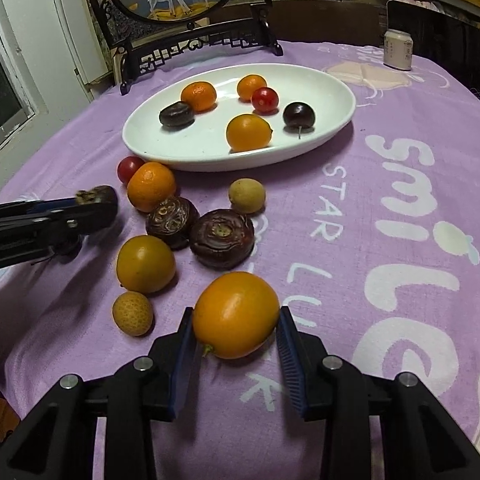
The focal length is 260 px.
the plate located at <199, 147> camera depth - 23.9 centimeters
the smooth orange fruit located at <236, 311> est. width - 3.8 centimeters
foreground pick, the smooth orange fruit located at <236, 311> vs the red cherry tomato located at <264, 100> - the smooth orange fruit
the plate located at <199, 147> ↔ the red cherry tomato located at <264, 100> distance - 8.9 centimeters
